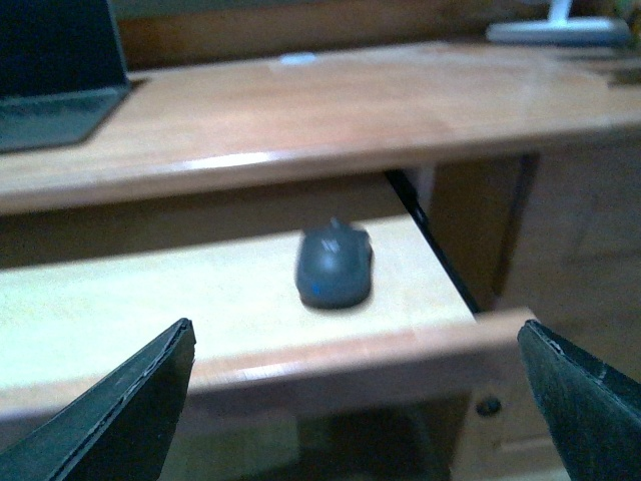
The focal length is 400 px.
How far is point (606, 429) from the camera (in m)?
0.074
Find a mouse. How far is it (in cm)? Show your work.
Location: (335, 255)
Opposite edges: (298, 262), (371, 264)
Apparent size = sqrt((371 - 298)**2 + (264 - 262)**2) = 73 px
Real size ~ 5.5 cm
Distance = focal length * real size / apparent size = 400 * 5.5 / 73 = 30.1 cm
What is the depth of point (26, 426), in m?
0.214
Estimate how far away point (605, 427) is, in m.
0.074
